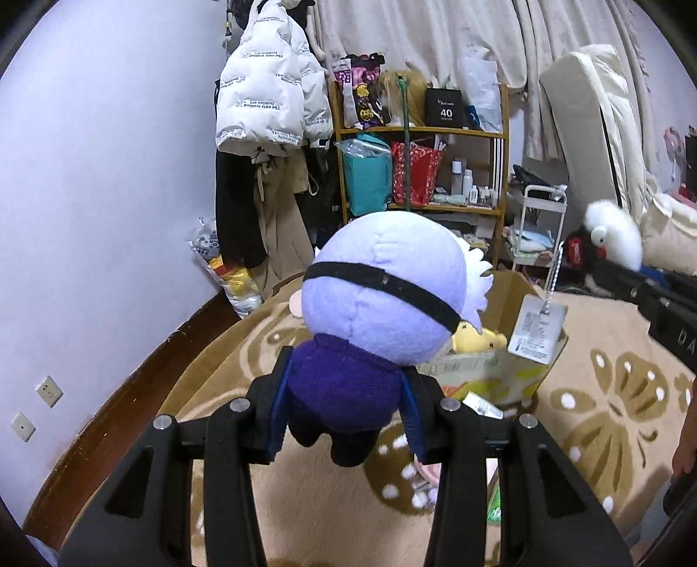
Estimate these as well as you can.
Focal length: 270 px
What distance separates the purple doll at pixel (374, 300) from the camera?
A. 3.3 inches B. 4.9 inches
A.
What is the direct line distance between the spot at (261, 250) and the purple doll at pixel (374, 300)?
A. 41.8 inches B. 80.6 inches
A.
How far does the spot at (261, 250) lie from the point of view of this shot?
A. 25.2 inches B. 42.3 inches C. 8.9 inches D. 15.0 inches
B.
